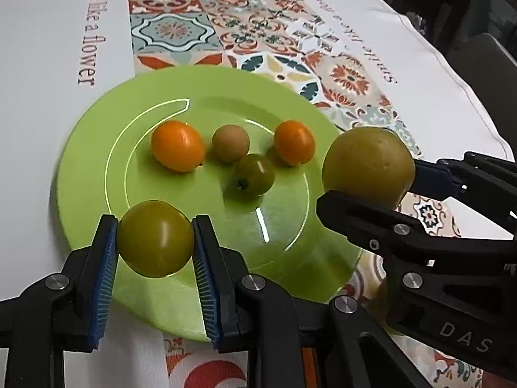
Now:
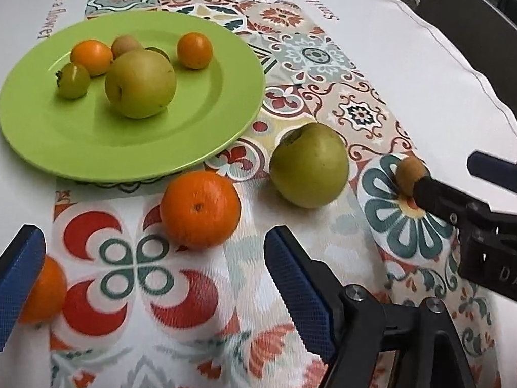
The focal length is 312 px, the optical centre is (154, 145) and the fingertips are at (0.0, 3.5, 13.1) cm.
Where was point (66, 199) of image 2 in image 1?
[179, 349]
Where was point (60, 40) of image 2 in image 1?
[119, 100]
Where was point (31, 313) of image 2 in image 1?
out of view
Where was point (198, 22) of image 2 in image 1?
[278, 87]
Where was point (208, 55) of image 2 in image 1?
[311, 152]
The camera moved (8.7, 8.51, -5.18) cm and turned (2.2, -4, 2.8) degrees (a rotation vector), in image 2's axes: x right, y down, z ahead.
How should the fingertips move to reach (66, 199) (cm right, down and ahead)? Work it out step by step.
Same point in image 1: (179, 349)
Lens distortion: too large to triangulate
Depth ≈ 19.5 cm
Right of the camera ≈ -5.7 cm
Down from the camera ≈ 3.5 cm
Offset = (right, down, depth) − fingertips = (-5.7, 3.5, 19.5) − (0.0, 3.5, 13.1) = (-5.7, 0.0, 6.4) cm
Would the fingertips close on that exact spot? no
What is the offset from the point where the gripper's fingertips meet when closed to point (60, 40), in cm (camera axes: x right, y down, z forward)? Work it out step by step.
Same point in image 1: (119, 100)
Lens distortion: too large to triangulate
Depth ≈ 29.6 cm
Right of the camera ≈ -9.7 cm
Down from the camera ≈ -10.7 cm
Offset = (right, down, depth) − fingertips = (-9.7, -10.7, 29.6) − (0.0, 3.5, 13.1) = (-9.7, -14.2, 16.5) cm
Would the fingertips close on that exact spot? no
